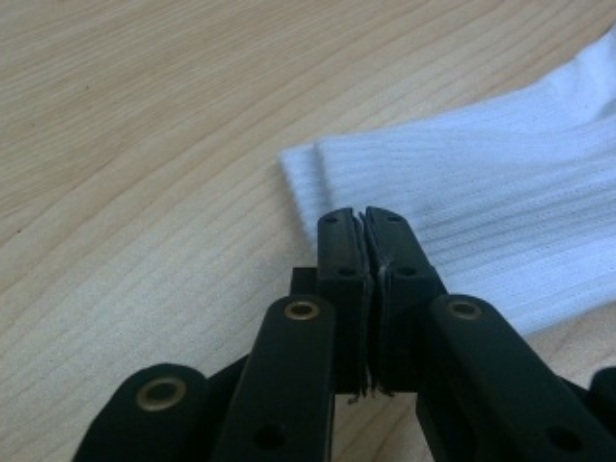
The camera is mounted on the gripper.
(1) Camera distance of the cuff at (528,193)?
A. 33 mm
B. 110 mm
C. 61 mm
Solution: B
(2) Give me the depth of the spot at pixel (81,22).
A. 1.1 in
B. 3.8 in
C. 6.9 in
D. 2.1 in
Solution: C
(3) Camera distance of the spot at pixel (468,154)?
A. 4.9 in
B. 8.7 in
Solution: A
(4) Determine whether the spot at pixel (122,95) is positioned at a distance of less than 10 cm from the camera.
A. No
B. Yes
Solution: A
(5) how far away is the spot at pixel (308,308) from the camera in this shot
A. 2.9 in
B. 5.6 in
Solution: A
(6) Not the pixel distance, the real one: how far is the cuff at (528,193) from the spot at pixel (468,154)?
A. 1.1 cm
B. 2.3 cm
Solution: B
